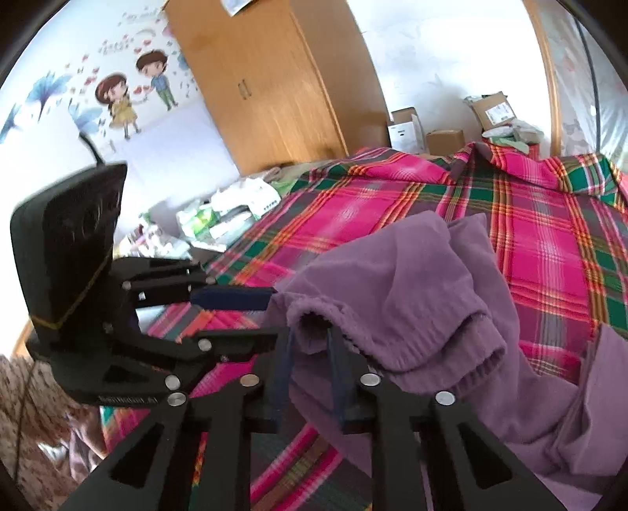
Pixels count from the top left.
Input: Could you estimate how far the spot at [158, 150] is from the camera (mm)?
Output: 1011 mm.
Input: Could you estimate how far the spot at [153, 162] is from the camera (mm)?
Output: 1011 mm.
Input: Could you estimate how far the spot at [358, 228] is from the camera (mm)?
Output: 305 mm.
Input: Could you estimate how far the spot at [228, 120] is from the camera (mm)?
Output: 1108 mm.
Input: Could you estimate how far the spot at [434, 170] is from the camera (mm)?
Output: 337 mm.
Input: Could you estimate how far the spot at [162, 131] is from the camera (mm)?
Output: 986 mm.
